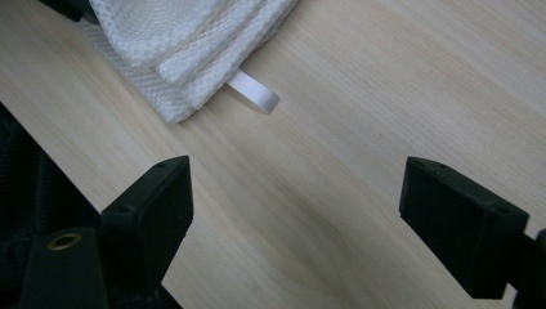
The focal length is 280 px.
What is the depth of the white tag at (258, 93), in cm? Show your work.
Physical size ≈ 2.7 cm
Opposite edges: (234, 76), (275, 106)
Size in pixels = √((275 - 234)² + (106 - 76)²) = 51 px
Distance = focal length × physical size / size in pixels = 280 × 2.7 / 51 = 14.8 cm
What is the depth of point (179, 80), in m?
0.14
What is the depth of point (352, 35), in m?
0.15
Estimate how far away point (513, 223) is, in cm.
6.3
